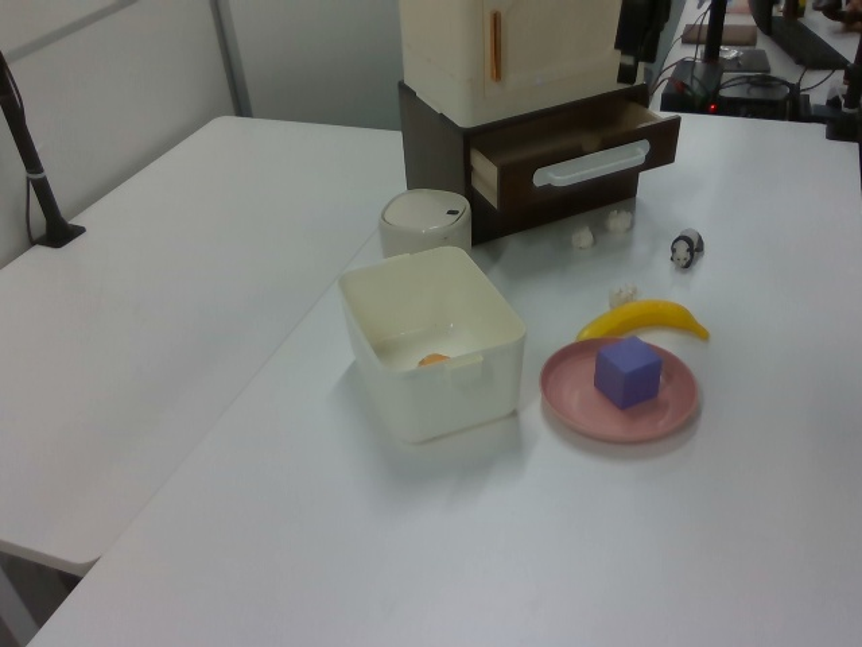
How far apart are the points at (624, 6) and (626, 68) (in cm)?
7.4
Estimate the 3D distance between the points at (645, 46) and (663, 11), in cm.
6.0
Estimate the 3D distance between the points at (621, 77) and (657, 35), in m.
0.103
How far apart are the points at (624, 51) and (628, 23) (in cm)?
3.5
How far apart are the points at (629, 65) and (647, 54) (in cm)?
10.1
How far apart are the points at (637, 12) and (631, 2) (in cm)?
1.4
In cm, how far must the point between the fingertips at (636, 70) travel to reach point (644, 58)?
4.3
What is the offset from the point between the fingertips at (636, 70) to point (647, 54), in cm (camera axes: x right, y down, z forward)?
2.0, -2.9, 2.6
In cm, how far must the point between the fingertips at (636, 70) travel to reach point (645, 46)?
4.7
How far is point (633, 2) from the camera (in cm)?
91.8
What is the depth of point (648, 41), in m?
1.041
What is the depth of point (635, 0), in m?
0.917
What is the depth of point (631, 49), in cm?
94.0
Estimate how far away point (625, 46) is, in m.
0.942
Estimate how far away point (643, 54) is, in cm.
105.3
